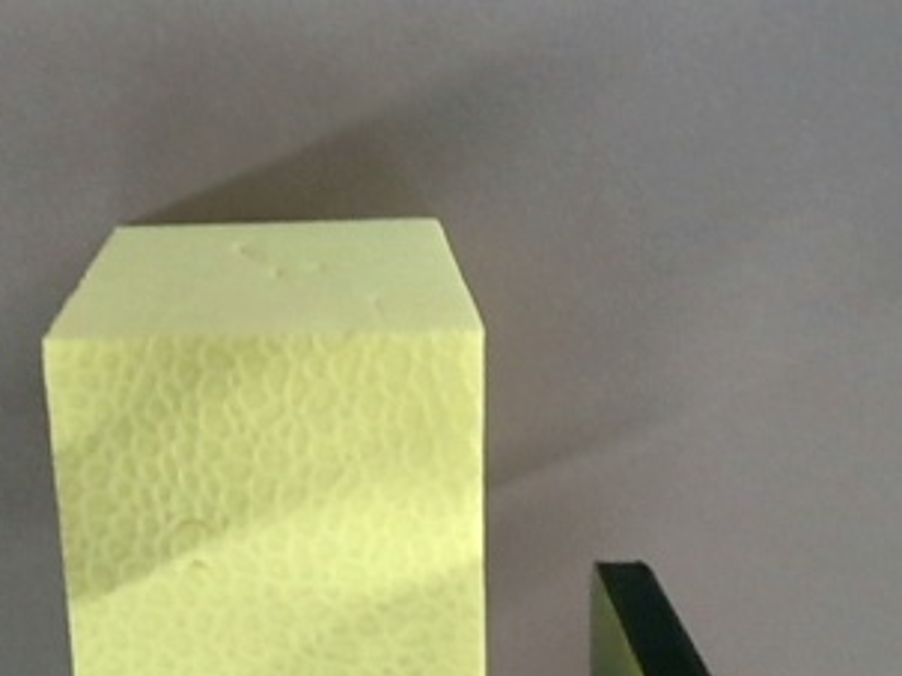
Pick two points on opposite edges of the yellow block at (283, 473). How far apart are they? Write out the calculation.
Actual size: about 5.9 cm
Endpoints: (57, 479), (480, 468)
Apparent size = sqrt((480 - 57)^2 + (479 - 468)^2) = 423 px
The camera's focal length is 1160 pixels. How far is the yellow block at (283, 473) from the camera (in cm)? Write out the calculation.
Distance from the camera = focal length * actual size / apparent size = 1160 * 5.9 / 423 = 16.2 cm
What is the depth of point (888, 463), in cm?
22.7
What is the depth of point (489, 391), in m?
0.222
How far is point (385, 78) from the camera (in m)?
0.208
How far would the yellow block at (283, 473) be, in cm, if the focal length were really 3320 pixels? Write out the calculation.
Distance from the camera = focal length * actual size / apparent size = 3320 * 5.9 / 423 = 46.3 cm
